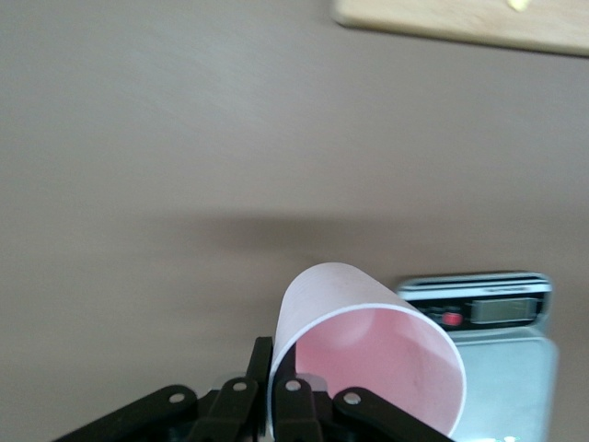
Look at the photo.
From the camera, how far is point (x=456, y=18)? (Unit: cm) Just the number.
26.9

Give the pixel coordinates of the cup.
(x=368, y=354)

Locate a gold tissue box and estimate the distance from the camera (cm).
Not in view

